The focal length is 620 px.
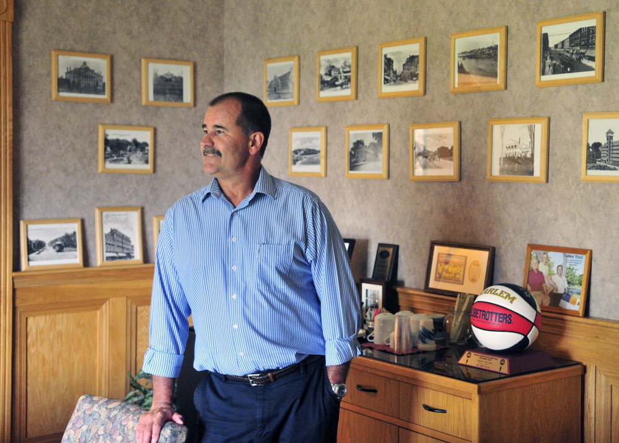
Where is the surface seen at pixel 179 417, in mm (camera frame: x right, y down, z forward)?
(-400, 603, 1898)

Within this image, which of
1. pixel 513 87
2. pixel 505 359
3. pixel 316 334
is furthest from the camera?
pixel 513 87

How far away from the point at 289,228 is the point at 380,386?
928 mm

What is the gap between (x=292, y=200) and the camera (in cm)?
201

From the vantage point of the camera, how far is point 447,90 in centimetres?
304

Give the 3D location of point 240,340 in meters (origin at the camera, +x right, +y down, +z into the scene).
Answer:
(-0.21, 0.37, 1.90)

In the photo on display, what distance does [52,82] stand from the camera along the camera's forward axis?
364 centimetres

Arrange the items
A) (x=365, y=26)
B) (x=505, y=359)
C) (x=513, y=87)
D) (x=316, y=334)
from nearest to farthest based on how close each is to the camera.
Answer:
(x=316, y=334), (x=505, y=359), (x=513, y=87), (x=365, y=26)

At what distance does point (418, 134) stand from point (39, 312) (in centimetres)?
237

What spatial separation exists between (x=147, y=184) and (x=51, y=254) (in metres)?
0.72

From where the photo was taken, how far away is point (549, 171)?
2701 millimetres

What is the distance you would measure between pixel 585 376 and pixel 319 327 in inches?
49.9

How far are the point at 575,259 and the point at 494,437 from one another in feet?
2.77

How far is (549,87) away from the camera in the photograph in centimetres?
268

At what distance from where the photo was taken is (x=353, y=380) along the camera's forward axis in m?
2.64

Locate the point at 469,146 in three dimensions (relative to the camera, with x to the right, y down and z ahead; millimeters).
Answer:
(770, -361, 2963)

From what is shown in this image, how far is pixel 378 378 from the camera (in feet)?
8.31

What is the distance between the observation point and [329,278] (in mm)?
1990

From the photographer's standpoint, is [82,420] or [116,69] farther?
[116,69]

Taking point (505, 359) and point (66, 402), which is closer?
point (505, 359)

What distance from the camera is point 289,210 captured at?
200 centimetres

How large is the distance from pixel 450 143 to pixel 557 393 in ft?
4.06

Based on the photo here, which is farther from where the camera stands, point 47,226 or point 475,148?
point 47,226
